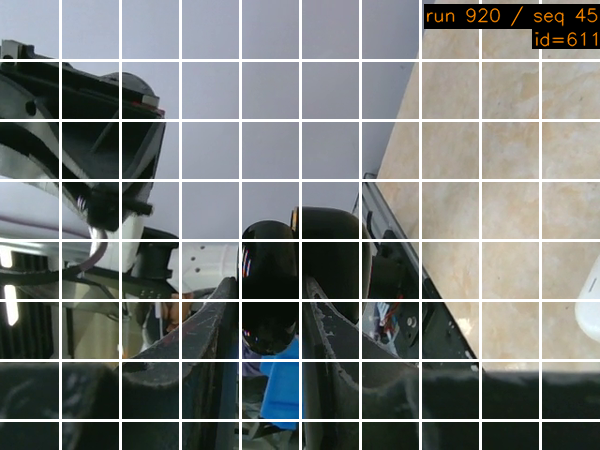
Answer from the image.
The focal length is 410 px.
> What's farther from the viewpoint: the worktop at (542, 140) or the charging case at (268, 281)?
The worktop
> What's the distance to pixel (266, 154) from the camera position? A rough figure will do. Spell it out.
Eighty-one centimetres
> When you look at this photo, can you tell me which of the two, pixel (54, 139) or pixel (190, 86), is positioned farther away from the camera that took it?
Pixel (190, 86)
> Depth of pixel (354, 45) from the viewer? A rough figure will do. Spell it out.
Seventy-two centimetres
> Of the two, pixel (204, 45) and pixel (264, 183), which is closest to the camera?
Pixel (204, 45)
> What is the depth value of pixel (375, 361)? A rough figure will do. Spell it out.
Eight centimetres
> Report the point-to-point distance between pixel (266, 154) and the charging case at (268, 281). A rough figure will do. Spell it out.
Sixty-nine centimetres
